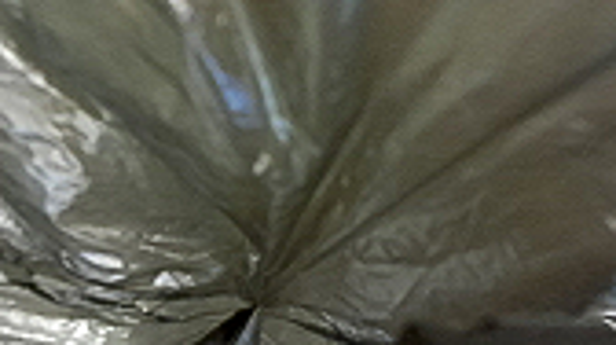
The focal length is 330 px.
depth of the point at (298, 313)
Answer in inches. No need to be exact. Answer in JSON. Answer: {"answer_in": 5}
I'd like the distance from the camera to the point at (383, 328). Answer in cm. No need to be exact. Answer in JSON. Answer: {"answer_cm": 13}
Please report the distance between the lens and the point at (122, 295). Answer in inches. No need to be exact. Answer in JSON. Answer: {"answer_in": 5}
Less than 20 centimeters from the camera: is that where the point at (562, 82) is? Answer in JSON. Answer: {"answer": true}
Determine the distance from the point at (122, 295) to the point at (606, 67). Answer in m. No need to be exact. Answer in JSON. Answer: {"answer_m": 0.17}
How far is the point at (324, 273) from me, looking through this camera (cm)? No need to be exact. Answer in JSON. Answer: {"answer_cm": 12}
